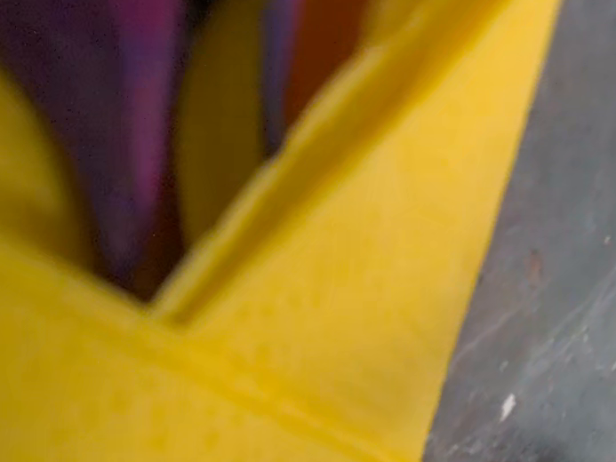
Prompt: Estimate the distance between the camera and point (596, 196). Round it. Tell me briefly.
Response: 9 cm, roughly.

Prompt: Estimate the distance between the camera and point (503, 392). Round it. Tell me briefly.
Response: 9 cm, roughly.

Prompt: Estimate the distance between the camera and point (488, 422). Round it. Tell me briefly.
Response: 9 cm, roughly.

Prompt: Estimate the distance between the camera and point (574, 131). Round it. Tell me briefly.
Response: 8 cm, roughly.

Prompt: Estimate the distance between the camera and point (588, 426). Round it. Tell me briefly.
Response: 13 cm, roughly.

